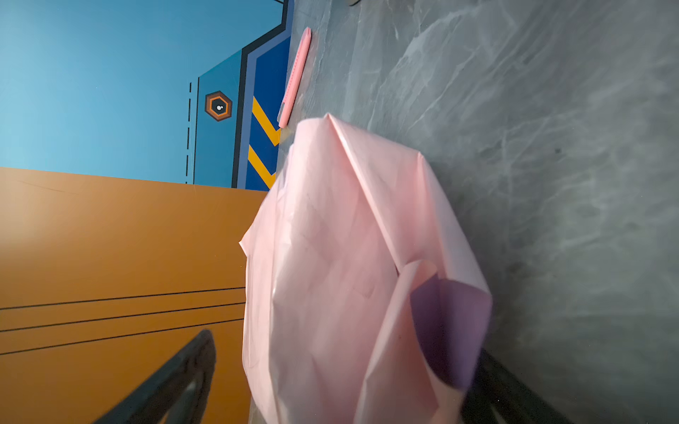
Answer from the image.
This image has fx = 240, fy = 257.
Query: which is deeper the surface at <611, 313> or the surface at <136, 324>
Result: surface at <136, 324>
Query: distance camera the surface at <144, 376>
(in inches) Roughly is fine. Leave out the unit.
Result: 19
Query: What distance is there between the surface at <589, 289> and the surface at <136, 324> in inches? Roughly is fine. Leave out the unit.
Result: 24
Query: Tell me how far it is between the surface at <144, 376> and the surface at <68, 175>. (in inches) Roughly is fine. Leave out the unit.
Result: 15
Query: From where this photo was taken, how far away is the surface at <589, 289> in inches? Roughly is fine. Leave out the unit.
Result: 3
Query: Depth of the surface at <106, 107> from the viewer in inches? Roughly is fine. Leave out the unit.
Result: 14
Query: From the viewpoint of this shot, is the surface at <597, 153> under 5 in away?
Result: yes
